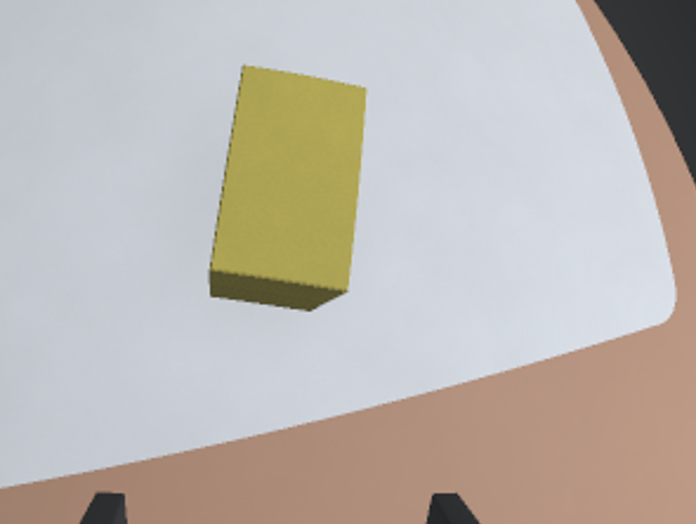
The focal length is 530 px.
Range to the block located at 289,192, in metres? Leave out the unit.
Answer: 0.140
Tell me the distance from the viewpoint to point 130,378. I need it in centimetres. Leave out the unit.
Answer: 16.9
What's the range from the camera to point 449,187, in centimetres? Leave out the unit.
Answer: 21.5
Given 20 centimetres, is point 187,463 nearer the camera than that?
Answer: Yes
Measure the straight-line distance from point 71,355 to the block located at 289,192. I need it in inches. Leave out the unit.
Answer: 3.9
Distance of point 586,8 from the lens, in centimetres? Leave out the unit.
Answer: 26.9
